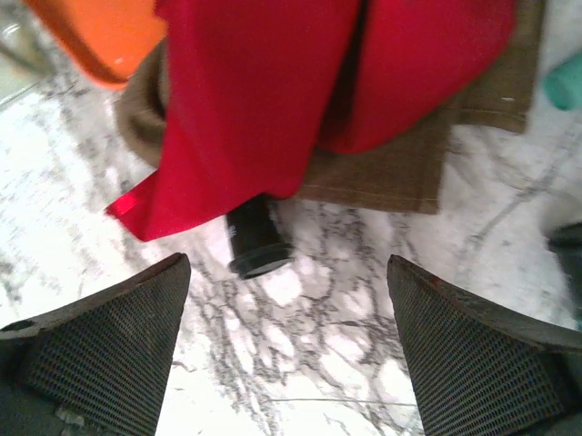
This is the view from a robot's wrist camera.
Swinging the camera to the left, is the brown cloth at pixel <395, 177> lost from view earlier or later than the middle of the current shot? earlier
Is the pixel column number of the brown cloth at pixel <395, 177> higher than that of the image's centre column? yes
